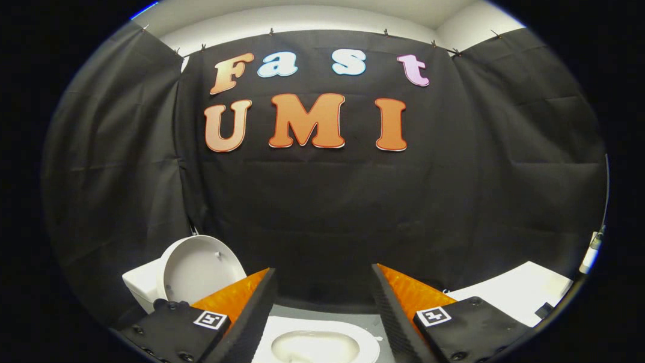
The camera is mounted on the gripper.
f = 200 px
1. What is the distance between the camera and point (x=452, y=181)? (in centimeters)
95.6 centimeters
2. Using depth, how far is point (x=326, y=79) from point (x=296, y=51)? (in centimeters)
38.4 centimeters
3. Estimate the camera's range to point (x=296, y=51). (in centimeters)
105.4 centimeters
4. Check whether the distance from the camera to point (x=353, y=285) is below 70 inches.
Yes
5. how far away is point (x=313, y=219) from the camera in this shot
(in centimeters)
102.5 centimeters
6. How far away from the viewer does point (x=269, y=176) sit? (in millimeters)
1039 millimeters
